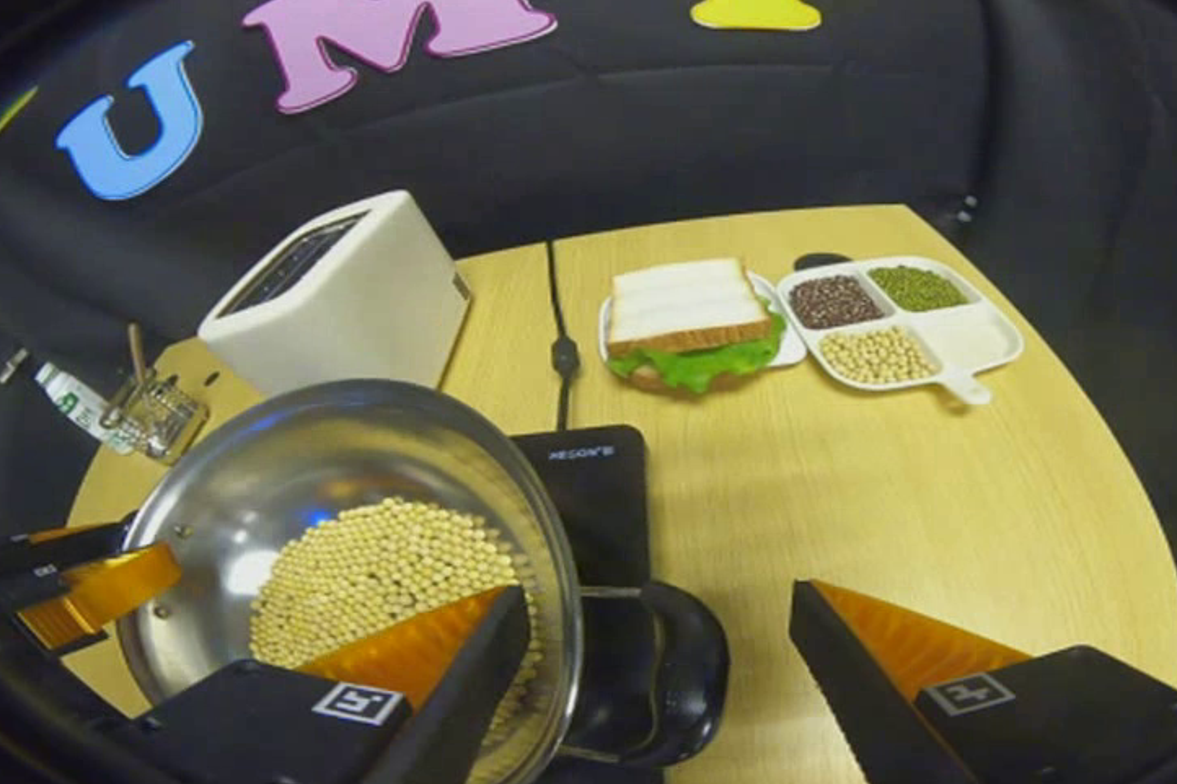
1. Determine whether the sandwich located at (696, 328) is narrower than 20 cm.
Yes
